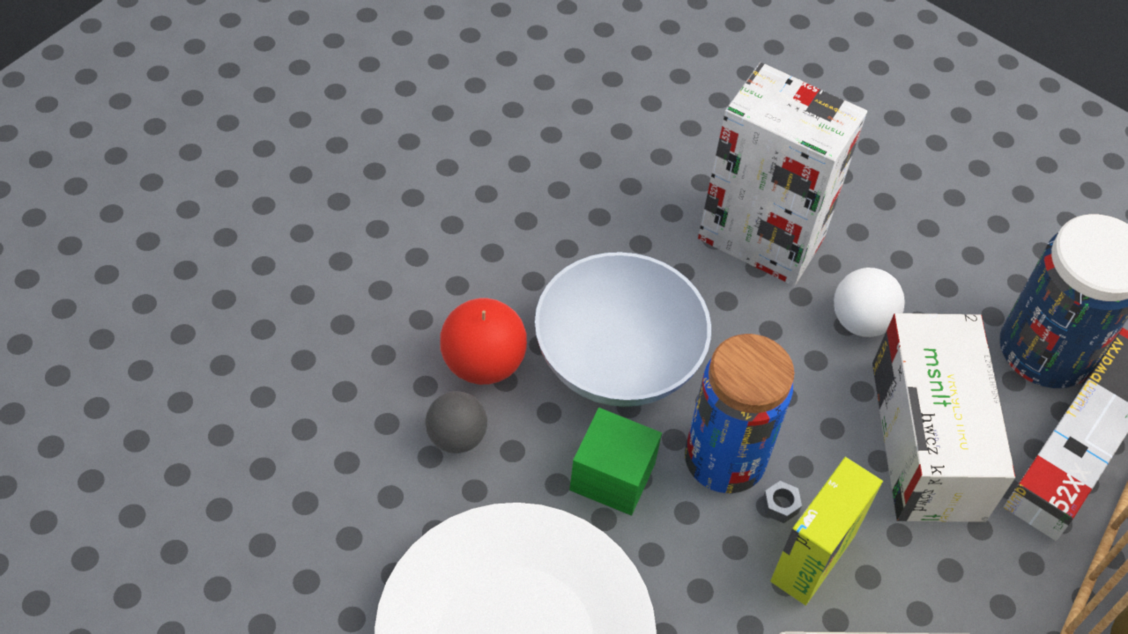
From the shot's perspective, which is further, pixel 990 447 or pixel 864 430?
pixel 864 430

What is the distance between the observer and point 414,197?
4.176 ft

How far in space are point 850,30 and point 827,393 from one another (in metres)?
0.415

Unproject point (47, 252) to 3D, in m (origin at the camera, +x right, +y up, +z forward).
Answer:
(-0.430, 0.054, 1.220)

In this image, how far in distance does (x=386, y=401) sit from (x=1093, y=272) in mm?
548

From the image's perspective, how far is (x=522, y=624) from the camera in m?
1.056

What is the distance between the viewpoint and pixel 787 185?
115.2 cm

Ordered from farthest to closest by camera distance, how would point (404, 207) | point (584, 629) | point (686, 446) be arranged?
point (404, 207), point (686, 446), point (584, 629)

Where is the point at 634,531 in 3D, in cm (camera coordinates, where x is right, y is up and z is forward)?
(5.4, -16.2, 110.7)

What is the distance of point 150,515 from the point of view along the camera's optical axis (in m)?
1.092

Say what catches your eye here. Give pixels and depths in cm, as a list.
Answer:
- bowl (622, 328): 120.3 cm
- jar (738, 413): 102.9 cm

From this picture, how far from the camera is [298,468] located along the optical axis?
1.121 metres

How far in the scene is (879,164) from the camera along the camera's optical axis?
1.322 m

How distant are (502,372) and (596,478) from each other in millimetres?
116

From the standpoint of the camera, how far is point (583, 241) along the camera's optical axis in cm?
125.6

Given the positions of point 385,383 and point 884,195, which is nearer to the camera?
point 385,383

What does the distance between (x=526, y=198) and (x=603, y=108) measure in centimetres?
12.8

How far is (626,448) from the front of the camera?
1090mm
